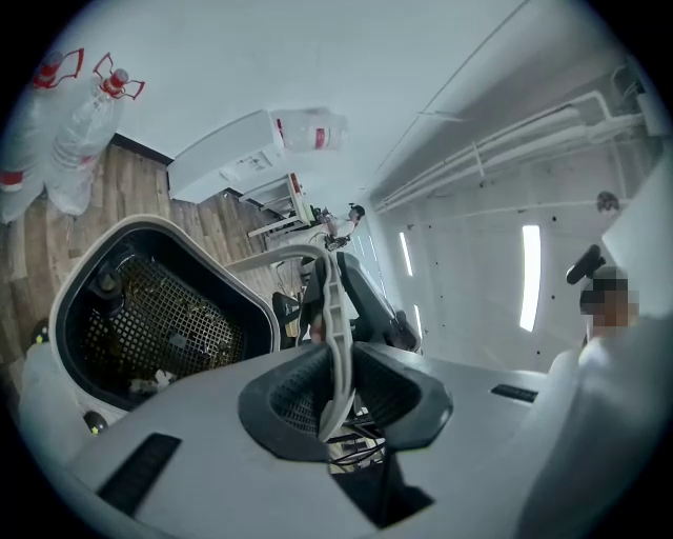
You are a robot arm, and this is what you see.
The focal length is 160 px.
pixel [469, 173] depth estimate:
1.26m
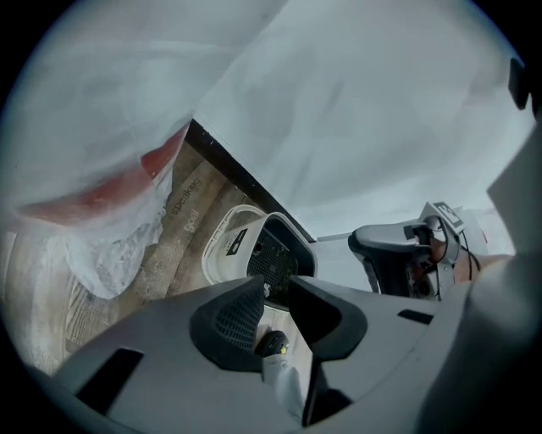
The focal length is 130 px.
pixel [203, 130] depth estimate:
0.27m
